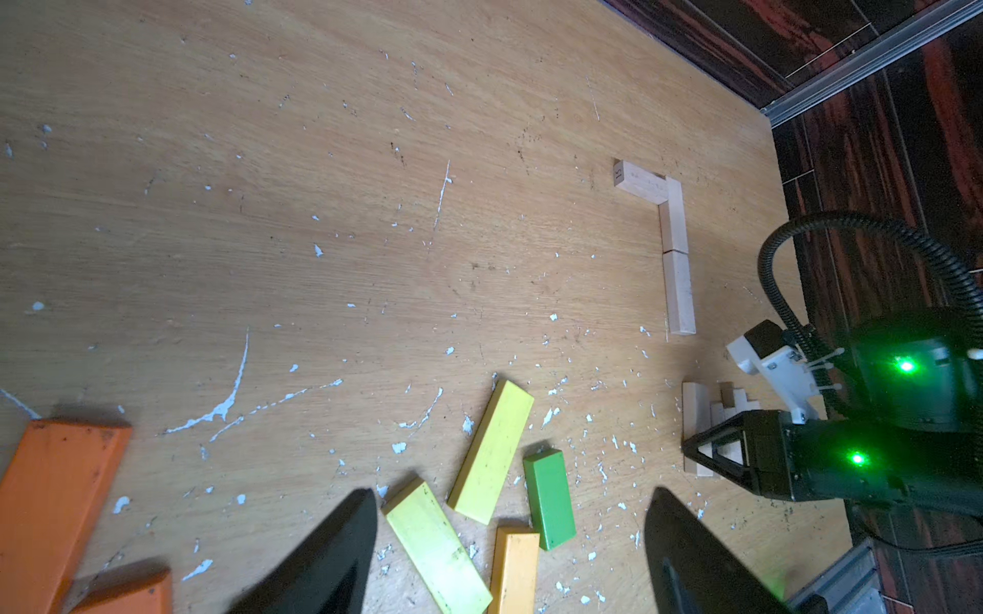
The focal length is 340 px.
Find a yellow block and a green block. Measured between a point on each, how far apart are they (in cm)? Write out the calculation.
Yellow block: at (491, 451), depth ≈ 24.6 cm
Green block: at (549, 496), depth ≈ 26.2 cm
Offset in the image plane ≈ 5.8 cm
Depth offset = 26.2 - 24.6 = 1.6 cm
Straight-line distance = sqrt(offset in the image plane^2 + depth offset^2) = sqrt(5.8^2 + 1.6^2) = 6.0 cm
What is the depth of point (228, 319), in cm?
19.4
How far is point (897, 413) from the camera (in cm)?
22.3
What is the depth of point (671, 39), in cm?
51.1
